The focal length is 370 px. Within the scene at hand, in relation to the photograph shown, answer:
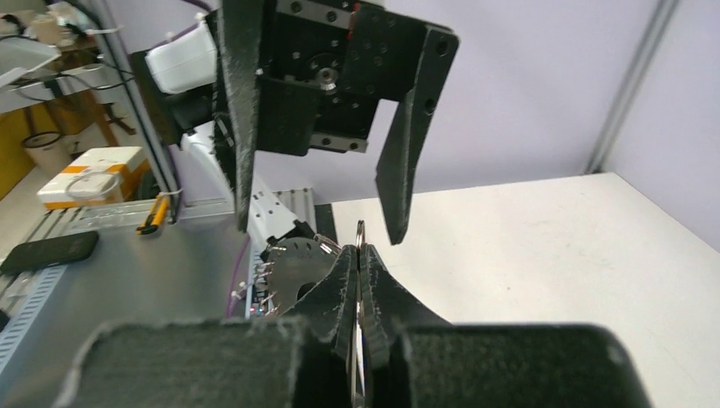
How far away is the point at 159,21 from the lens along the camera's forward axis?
23.47 inches

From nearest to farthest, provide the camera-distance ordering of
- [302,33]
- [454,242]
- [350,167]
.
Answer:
[302,33], [454,242], [350,167]

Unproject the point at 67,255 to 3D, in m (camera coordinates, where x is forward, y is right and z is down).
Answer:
(0.679, -0.540, 0.094)

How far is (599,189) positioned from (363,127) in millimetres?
810

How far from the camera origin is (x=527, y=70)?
0.755 meters

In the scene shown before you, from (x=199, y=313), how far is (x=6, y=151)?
7.864 feet

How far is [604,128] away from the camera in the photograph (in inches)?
34.48

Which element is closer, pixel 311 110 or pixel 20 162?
pixel 311 110

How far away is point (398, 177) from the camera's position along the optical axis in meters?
0.212

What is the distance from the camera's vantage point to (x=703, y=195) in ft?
2.298

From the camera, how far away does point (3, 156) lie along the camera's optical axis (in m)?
2.100

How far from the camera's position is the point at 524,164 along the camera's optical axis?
905mm

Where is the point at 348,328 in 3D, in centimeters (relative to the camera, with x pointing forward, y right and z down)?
(7.3, -0.2, 2.5)

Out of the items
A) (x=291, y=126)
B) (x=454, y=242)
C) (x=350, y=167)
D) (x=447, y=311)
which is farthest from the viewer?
(x=350, y=167)

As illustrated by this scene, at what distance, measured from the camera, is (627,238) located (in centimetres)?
71.6

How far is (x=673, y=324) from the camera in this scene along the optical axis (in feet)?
1.846

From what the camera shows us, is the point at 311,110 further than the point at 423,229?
No

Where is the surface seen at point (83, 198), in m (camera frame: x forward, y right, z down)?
(1.038, -0.779, -0.016)

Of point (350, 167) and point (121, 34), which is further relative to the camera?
point (350, 167)

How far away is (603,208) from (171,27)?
0.907 meters

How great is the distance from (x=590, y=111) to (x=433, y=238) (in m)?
0.491

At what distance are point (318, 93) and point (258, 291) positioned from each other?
47.2cm

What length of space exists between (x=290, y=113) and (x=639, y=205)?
0.872 metres
